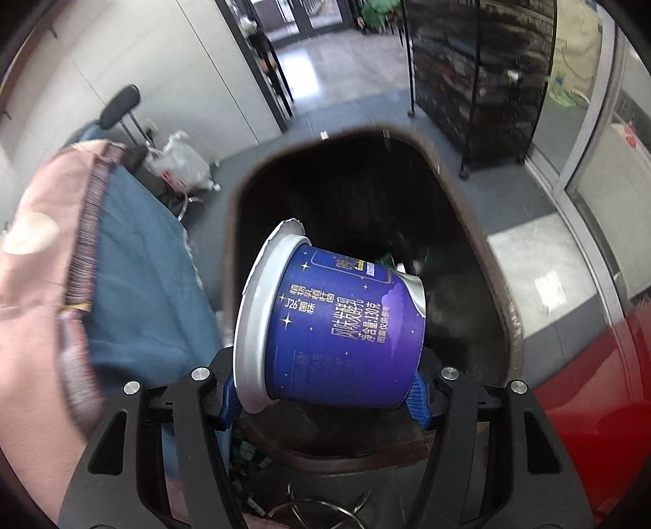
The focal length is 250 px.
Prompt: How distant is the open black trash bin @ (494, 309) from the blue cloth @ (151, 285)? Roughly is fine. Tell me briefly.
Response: I get 35 cm.

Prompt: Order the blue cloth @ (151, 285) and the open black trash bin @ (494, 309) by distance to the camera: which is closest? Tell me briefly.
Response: The open black trash bin, I think.

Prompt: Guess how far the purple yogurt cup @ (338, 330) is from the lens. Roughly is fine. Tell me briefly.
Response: The camera is 8 cm from the purple yogurt cup @ (338, 330).

